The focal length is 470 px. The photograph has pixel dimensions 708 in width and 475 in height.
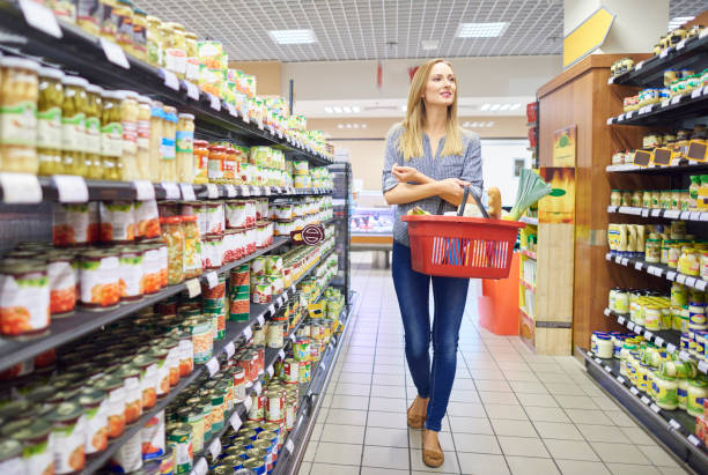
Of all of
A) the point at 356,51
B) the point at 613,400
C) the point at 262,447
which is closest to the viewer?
the point at 262,447

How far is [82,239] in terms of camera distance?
1413 mm

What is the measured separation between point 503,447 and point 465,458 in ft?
0.95

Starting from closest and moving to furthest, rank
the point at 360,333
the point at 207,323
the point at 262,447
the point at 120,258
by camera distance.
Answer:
the point at 120,258 → the point at 207,323 → the point at 262,447 → the point at 360,333

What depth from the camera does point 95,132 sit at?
1.22 meters

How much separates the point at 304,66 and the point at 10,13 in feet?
31.2

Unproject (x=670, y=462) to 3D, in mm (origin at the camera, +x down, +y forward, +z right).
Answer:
(1294, 2680, 1815)

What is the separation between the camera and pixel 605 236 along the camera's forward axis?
4137 mm

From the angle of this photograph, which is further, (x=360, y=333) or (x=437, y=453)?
(x=360, y=333)

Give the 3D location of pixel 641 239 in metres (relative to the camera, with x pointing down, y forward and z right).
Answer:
(0.02, 3.87, 2.38)

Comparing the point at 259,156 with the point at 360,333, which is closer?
the point at 259,156

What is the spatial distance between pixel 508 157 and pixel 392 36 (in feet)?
20.7

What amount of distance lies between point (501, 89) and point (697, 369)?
775 centimetres

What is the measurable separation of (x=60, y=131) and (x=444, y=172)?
185 cm

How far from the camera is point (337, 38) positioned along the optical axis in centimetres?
840

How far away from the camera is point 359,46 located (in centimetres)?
889

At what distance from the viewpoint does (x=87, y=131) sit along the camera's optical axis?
1.20 meters

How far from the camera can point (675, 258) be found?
327 cm

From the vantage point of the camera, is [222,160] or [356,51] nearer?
[222,160]

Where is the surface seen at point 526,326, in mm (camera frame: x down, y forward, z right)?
(905, 4746, 1757)

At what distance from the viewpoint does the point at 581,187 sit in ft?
14.0

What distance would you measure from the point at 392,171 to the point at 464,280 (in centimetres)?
68

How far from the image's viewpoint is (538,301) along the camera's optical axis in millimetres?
4414
